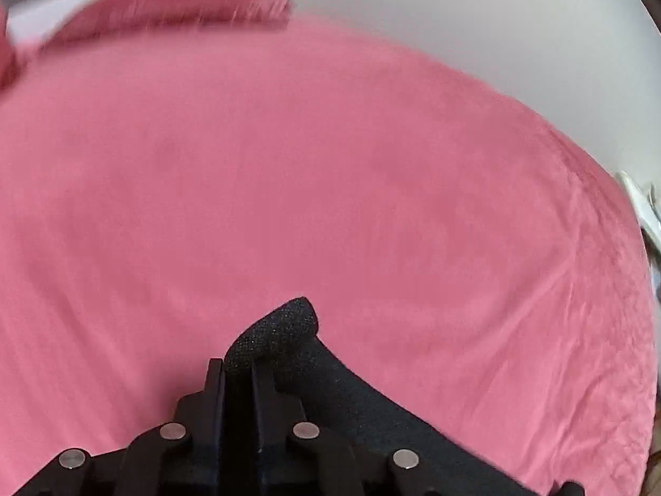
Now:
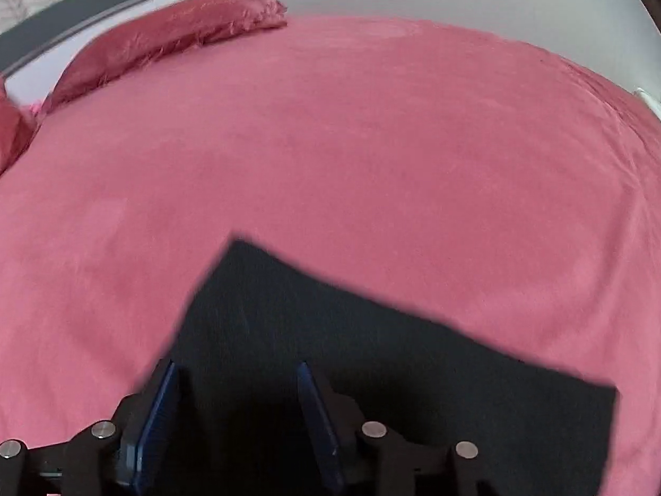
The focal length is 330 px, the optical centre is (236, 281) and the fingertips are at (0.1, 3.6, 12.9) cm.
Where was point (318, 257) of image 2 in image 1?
[242, 246]
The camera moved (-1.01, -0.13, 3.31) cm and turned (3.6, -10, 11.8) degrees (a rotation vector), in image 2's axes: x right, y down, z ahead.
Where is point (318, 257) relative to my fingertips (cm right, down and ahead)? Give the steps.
Same point in image 1: (242, 246)
Lens distortion: too large to triangulate
Depth by eye ~ 18.3 cm
Right of the camera = (x - centre x) * depth / focal length = (318 - 236) * 18.3 / 330 = 4.5 cm
Down from the camera = (y - centre y) * depth / focal length = (257 - 281) * 18.3 / 330 = -1.3 cm
From the fingertips = (right, down, depth) - fingertips = (4.5, -1.3, 18.3) - (0.1, 3.6, 12.9) = (4.4, -4.9, 5.4) cm
Between the fingers? no
